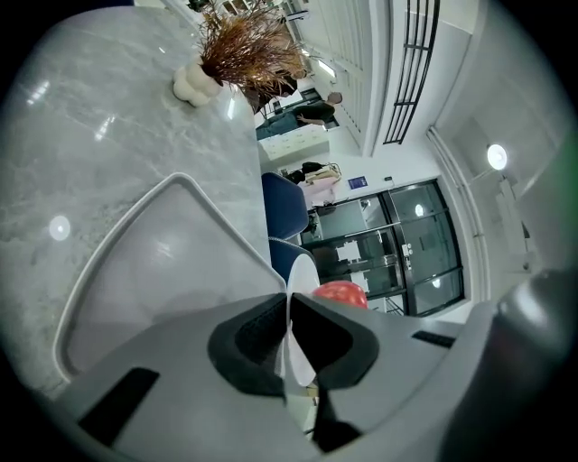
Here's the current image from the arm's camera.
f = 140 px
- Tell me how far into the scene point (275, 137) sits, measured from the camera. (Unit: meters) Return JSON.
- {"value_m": 3.643}
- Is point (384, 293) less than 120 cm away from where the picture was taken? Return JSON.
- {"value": false}
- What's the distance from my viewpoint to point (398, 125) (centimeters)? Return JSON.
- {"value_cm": 233.8}
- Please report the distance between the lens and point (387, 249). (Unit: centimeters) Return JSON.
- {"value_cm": 294.6}
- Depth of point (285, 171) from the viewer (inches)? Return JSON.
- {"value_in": 136.1}
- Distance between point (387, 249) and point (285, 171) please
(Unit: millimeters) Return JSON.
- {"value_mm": 3281}
